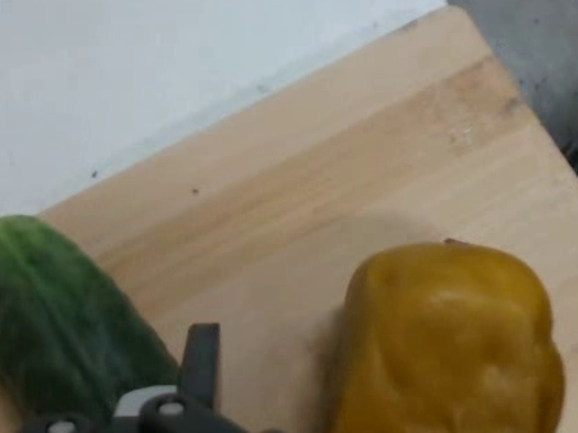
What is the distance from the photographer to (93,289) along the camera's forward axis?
20.9 cm

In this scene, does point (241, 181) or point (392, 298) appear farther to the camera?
point (241, 181)

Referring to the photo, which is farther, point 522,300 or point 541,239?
point 541,239

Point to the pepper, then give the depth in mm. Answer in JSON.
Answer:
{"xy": [451, 356], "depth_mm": 194}

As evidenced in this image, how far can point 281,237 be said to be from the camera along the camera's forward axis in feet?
0.820

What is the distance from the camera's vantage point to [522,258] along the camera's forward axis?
251 millimetres

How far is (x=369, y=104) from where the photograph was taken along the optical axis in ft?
0.848

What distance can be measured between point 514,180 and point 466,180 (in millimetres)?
14

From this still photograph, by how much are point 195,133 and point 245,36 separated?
44 millimetres

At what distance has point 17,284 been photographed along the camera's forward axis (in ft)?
0.682

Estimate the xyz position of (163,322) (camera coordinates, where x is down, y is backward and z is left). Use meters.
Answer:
(0.031, -0.243, 0.037)

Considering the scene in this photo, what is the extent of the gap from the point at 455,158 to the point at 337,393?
0.089 metres

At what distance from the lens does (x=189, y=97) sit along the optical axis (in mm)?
271

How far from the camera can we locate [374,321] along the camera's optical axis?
20.3 cm

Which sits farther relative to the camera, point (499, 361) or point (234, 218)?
point (234, 218)

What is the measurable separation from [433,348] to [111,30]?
0.155 m

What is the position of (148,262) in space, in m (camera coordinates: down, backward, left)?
(0.014, -0.246, 0.042)

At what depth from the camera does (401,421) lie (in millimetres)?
192
